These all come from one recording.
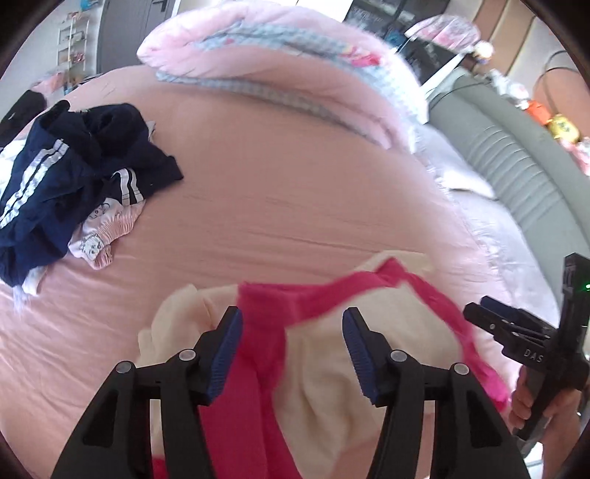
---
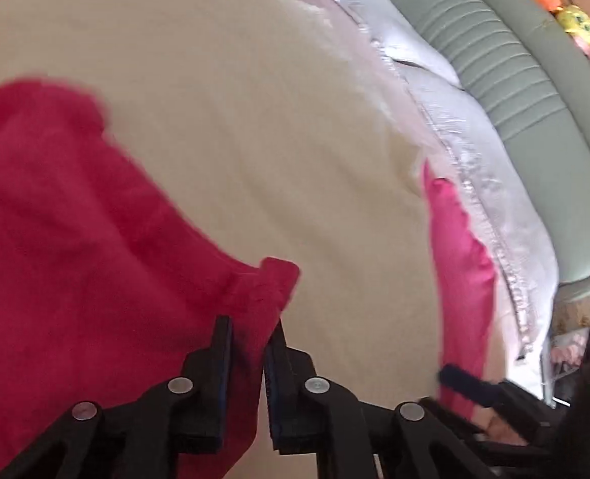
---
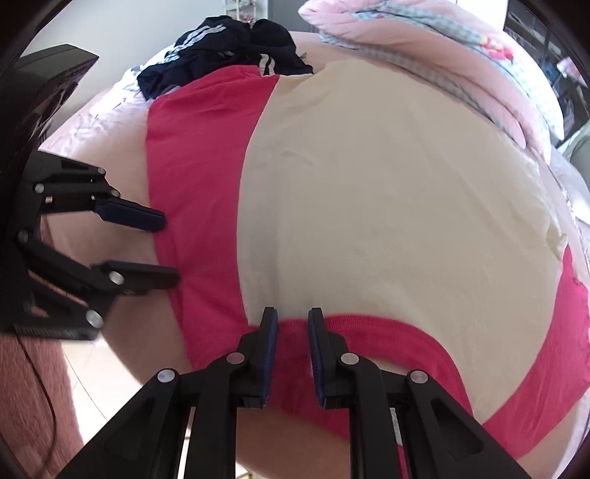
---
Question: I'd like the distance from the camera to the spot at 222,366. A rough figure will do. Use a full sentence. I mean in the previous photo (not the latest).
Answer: The distance between the lens and the spot at 222,366 is 73 mm.

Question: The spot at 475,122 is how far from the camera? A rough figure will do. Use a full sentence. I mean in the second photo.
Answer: Relative to the camera, the spot at 475,122 sits at a depth of 643 mm.

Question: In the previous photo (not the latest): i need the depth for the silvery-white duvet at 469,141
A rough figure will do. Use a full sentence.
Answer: The range from the camera to the silvery-white duvet at 469,141 is 575 mm.

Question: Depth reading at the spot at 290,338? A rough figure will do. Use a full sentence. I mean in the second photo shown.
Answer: The camera's distance to the spot at 290,338 comes out to 145 mm.

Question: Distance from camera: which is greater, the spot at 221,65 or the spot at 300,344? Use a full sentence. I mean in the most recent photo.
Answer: Between the spot at 221,65 and the spot at 300,344, the object deeper in the scene is the spot at 221,65.

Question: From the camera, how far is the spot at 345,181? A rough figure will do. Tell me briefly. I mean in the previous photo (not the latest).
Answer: The depth of the spot at 345,181 is 227 mm.

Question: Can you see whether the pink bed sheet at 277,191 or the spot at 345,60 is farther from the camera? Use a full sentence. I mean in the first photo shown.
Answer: Between the pink bed sheet at 277,191 and the spot at 345,60, the more distant from the lens is the spot at 345,60.

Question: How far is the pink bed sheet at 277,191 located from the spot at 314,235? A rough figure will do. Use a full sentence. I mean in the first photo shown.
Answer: The vector from the pink bed sheet at 277,191 to the spot at 314,235 has a length of 89 mm.

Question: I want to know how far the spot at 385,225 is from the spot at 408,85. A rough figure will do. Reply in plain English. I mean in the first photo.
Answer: Straight-line distance, the spot at 385,225 to the spot at 408,85: 510 mm.

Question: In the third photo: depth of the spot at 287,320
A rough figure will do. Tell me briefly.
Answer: The spot at 287,320 sits 116 mm from the camera.

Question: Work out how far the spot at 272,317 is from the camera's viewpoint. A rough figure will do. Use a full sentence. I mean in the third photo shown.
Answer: Measured from the camera, the spot at 272,317 is 101 mm away.

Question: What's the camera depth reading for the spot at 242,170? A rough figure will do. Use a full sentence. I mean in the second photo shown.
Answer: Relative to the camera, the spot at 242,170 sits at a depth of 168 mm.

